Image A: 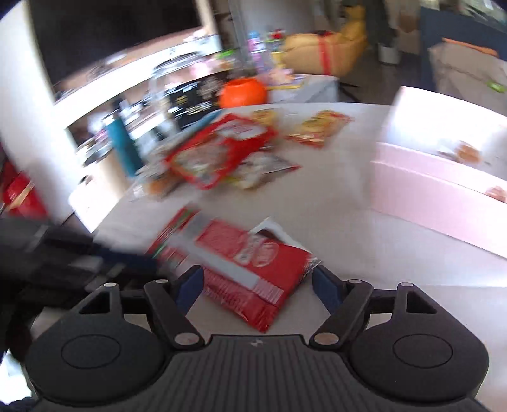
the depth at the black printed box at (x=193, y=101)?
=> 71.6 cm.
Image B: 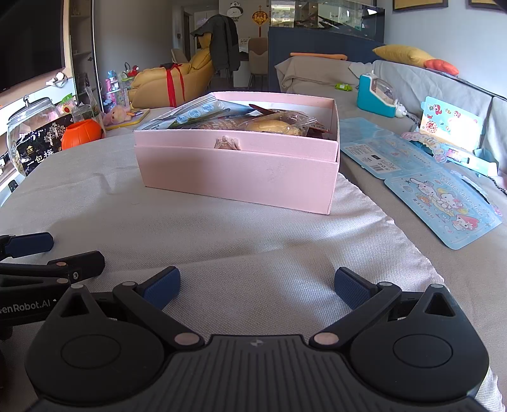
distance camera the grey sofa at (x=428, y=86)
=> 80.4 cm.
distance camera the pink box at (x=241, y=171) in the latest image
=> 19.7 cm.
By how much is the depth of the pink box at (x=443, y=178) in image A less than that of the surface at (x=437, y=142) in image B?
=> 35.5 cm.
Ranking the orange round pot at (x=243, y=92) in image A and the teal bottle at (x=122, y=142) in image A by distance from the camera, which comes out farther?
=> The orange round pot.
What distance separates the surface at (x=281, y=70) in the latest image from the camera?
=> 150.9 cm.
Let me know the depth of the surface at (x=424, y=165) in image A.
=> 13.5 cm.
